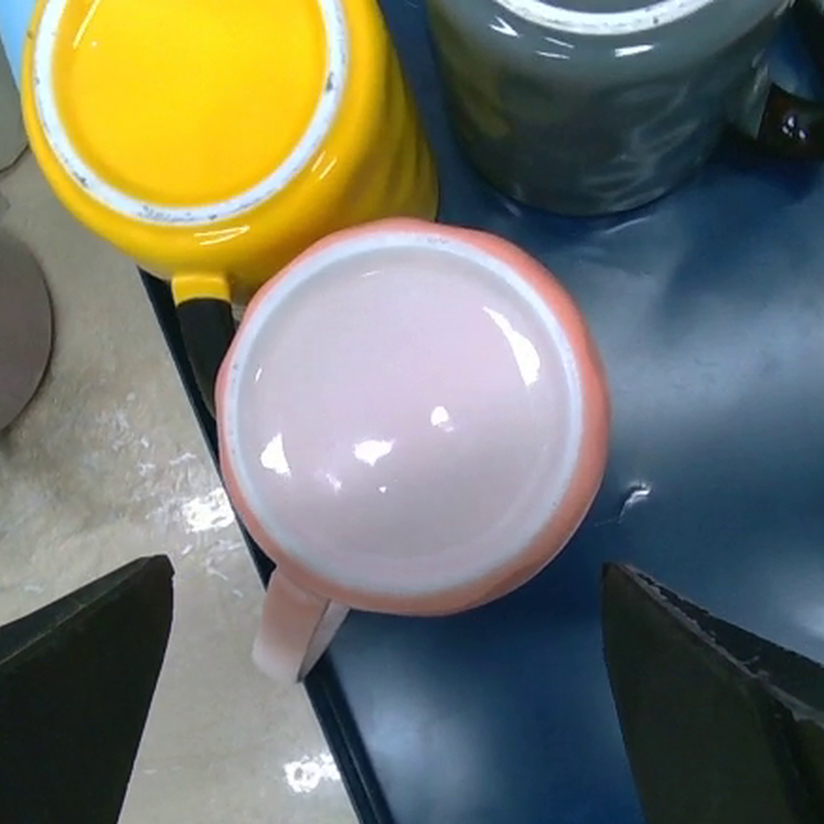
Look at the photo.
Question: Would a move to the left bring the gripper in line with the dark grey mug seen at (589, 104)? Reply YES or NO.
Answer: NO

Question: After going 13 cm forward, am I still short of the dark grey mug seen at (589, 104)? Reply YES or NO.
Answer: NO

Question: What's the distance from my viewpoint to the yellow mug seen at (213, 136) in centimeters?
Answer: 15.2

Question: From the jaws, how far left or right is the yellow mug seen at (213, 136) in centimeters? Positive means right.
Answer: -3.5

